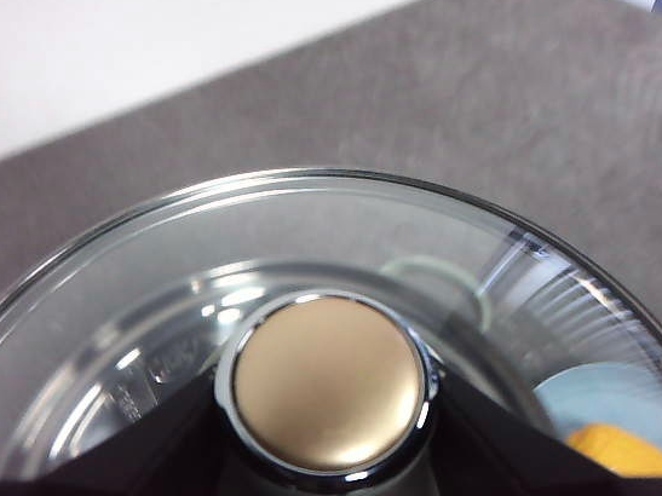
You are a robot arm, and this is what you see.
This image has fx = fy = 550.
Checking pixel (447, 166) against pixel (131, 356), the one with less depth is pixel (131, 356).
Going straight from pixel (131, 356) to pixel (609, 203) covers 49.4 cm.
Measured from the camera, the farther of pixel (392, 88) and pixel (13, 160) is pixel (392, 88).
